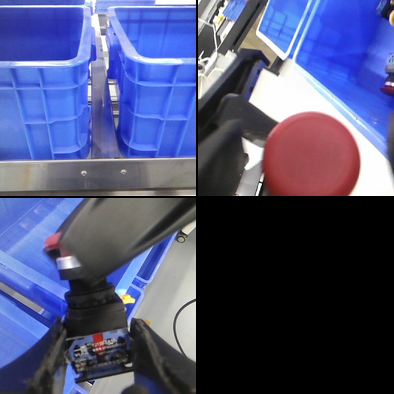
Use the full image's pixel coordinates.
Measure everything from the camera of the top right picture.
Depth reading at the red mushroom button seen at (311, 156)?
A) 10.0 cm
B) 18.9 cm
A) 10.0 cm
